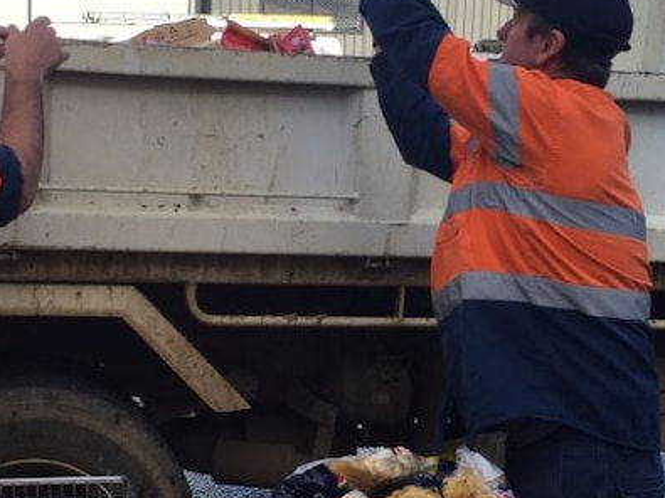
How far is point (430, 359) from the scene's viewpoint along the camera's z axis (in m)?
3.35

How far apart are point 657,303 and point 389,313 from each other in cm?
92

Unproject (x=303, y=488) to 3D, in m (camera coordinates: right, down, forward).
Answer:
(-0.05, 0.43, 1.98)

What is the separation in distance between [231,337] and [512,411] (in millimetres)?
1127

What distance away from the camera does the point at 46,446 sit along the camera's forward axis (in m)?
2.80

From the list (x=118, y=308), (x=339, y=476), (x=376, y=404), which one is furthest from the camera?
(x=376, y=404)

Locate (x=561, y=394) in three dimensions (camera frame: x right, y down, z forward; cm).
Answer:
(46, 29, 227)

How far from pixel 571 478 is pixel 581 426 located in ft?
0.37

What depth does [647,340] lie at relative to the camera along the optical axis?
2363mm

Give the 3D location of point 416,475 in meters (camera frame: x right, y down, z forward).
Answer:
(0.15, 0.42, 2.05)

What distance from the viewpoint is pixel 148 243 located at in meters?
2.75

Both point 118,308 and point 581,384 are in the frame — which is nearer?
point 581,384

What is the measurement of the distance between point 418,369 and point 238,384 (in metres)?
0.56

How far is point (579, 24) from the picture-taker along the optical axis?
7.40 ft

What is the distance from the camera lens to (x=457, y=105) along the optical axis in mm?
2170

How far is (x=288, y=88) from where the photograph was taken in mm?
2855

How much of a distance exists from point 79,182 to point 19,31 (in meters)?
0.62

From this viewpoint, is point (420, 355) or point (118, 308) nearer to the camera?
point (118, 308)

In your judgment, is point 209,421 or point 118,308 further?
point 209,421

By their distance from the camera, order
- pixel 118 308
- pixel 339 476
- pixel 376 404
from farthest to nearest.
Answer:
1. pixel 376 404
2. pixel 118 308
3. pixel 339 476

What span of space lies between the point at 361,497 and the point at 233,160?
1.17 meters

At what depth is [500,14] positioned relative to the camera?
4364 millimetres

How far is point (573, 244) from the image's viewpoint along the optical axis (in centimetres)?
226
